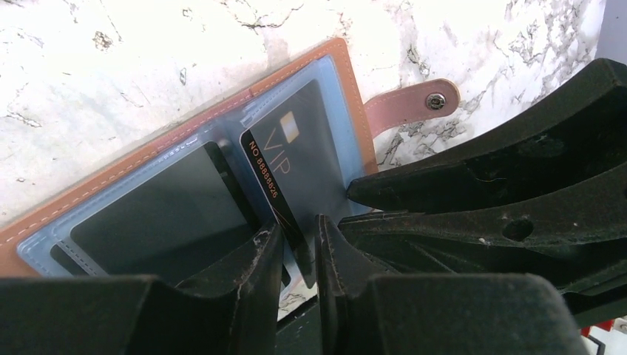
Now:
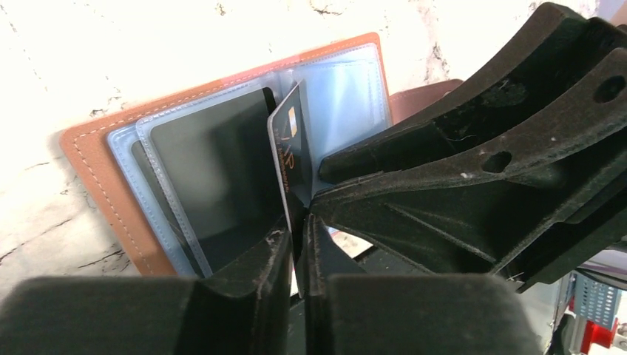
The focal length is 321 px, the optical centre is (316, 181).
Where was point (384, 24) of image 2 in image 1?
[342, 30]
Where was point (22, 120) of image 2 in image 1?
out of view
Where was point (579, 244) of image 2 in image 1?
moved
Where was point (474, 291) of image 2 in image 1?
on the gripper
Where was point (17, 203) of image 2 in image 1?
out of view
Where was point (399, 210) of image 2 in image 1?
moved
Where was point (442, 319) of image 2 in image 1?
on the gripper
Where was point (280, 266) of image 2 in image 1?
on the gripper
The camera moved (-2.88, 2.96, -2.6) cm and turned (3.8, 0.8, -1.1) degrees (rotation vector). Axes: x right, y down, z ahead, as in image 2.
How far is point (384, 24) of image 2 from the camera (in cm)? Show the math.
Same point in image 1: (342, 30)
Lens distortion: small
With the camera's turn undone = (342, 30) rotated by (-3.8, -0.8, 1.1) degrees = (339, 56)
Disparity in x = 339 - 384 = -45 px
Pixels from centre = 339 - 316 = 23 px
Depth = (focal length * move right - pixels from centre * move ahead) / disparity = (321 * (-2.88) - 23 * (-2.6)) / (-45) = (-924.48 - (-59.8)) / (-45) = -864.68 / (-45) = 19.2 cm
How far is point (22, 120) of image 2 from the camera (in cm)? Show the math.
Same point in image 1: out of view, so can't triangulate
Estimated depth: about 9.5 cm
